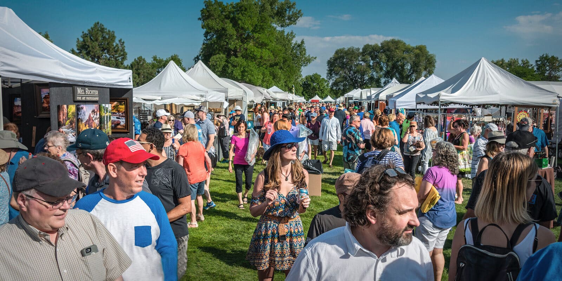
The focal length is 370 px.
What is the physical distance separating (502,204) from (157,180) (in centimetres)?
291

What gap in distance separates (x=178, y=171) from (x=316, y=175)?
1.79 meters

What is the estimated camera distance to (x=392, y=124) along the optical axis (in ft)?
37.1

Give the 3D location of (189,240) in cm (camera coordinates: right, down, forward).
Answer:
(-152, 167, 623)

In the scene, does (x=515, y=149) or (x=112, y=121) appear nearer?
(x=515, y=149)

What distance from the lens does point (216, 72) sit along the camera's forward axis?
38844 mm

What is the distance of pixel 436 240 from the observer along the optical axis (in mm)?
4406

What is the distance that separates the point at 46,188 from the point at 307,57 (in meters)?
59.9

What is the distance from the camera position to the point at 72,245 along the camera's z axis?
78.2 inches

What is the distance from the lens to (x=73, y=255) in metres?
1.98

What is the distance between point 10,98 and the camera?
30.3 feet

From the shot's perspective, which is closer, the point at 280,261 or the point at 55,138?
the point at 280,261

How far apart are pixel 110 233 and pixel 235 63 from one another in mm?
36555

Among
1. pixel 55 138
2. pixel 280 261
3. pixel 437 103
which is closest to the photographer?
pixel 280 261

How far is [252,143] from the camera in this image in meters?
7.79

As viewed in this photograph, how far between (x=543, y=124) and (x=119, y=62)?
69781 millimetres

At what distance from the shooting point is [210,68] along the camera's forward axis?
39.5 metres

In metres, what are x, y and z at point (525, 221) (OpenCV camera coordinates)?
(1.64, 0.54, 2.50)

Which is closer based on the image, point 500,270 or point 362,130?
point 500,270

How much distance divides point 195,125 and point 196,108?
6198 millimetres

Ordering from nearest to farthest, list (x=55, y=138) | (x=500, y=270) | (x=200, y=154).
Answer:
(x=500, y=270), (x=55, y=138), (x=200, y=154)

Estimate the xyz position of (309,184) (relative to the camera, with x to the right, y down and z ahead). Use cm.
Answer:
(36, 56, 468)

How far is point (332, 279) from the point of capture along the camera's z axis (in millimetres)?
1759
